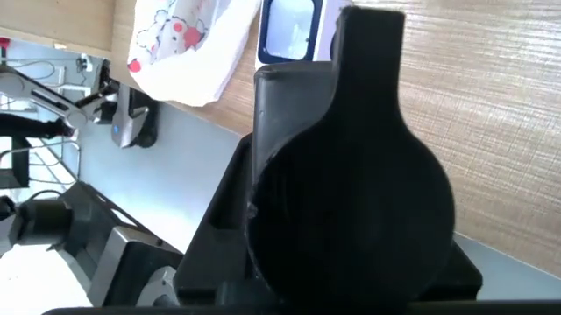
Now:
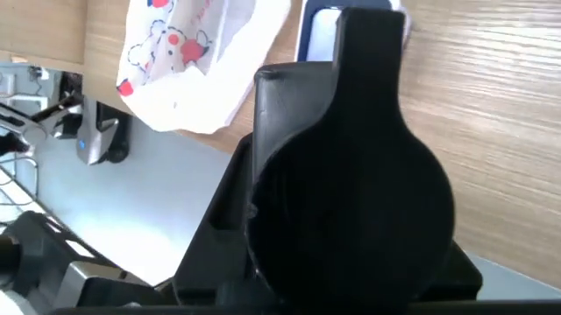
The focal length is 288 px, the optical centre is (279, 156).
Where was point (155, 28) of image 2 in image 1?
[159, 16]
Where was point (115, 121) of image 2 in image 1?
[145, 109]
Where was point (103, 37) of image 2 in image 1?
[126, 27]
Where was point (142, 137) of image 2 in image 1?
[169, 124]
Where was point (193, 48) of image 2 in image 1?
[193, 35]
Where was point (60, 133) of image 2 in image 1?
[98, 119]
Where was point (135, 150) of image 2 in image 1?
[162, 136]
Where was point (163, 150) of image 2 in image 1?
[187, 136]
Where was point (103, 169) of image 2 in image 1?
[134, 152]
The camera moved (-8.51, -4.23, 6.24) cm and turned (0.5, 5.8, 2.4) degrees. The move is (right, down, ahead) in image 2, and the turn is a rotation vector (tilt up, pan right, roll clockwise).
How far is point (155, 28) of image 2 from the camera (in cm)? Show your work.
Match in image 1: (159, 16)
Lens distortion: small
Without the rotation = (159, 16) rotated by (-0.5, -5.8, -2.4) degrees = (118, 18)
Shift in x = 118 − 155 = -37 px
Pixels from centre = 118 − 279 = -161 px
Depth = (focal length × move right − pixels from centre × move ahead) / shift = (288 × (-8.51) − (-161) × 6.24) / (-37) = (-2450.88 − (-1004.64)) / (-37) = -1446.24 / (-37) = 39.1 cm
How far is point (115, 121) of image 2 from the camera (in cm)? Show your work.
Match in image 1: (145, 109)
Lens distortion: small
Without the rotation = (145, 109) rotated by (-0.5, -5.8, -2.4) degrees = (106, 116)
Shift in x = 106 − 115 = -9 px, too small to triangulate
Depth ≈ 176.1 cm
